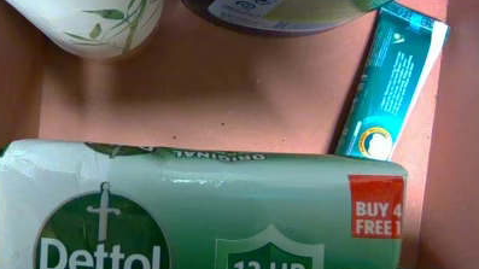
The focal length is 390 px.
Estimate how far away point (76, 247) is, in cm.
7.5
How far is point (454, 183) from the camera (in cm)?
17.5
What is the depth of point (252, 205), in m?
0.07
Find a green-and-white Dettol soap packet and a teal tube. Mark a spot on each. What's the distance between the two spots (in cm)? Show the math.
Green-and-white Dettol soap packet: at (186, 256), depth: about 7.4 cm
Teal tube: at (412, 34), depth: about 17.6 cm
Difference across the image: about 12.6 cm
Depth difference = 17.6 - 7.4 = 10.2 cm
Straight-line distance = sqrt(difference across the image^2 + depth difference^2) = sqrt(12.6^2 + 10.2^2) = 16.2 cm
